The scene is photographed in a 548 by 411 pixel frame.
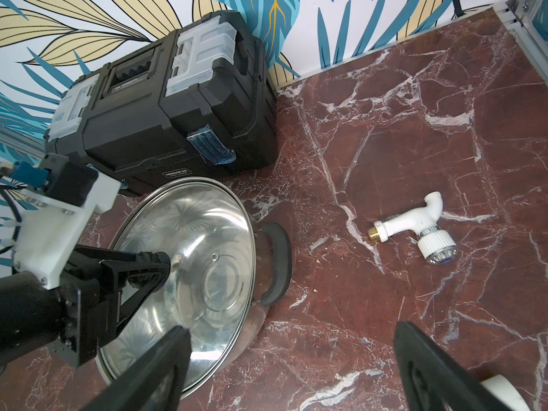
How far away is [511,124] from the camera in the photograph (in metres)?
0.304

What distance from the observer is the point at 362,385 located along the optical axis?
0.922 ft

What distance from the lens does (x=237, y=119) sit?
337mm

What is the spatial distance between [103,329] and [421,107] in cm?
49.1

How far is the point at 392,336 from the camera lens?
0.284 metres

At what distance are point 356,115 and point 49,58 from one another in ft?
2.063

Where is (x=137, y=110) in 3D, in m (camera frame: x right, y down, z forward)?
(-0.205, -0.135, 0.364)

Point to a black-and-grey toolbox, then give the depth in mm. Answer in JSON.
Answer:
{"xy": [165, 107], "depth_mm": 344}

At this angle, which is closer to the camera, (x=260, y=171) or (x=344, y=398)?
(x=344, y=398)

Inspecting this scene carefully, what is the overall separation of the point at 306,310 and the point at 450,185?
267 millimetres

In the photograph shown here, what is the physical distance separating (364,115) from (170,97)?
320mm

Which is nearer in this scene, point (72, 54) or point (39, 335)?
point (39, 335)

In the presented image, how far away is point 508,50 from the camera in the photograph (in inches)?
13.32

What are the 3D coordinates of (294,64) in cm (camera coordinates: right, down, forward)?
(4.8, -29.1, 50.6)

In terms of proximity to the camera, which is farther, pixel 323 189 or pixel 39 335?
pixel 323 189

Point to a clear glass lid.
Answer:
(195, 256)

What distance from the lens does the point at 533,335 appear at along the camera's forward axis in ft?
0.759

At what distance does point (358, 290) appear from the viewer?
317mm

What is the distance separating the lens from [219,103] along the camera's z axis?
12.21 inches

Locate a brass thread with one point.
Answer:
[375, 234]
